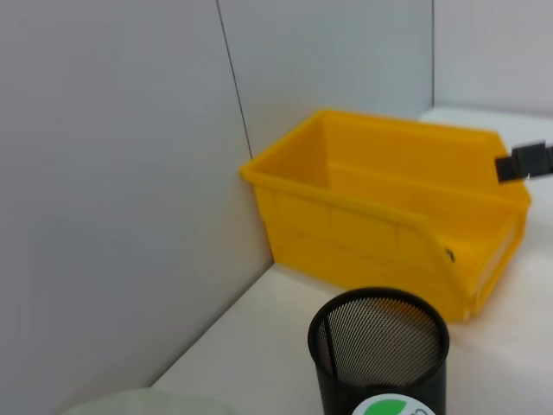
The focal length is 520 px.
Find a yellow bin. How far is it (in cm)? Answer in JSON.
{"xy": [421, 233], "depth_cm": 39.1}
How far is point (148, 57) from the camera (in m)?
0.38
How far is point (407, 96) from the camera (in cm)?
72.9
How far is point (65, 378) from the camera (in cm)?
38.0
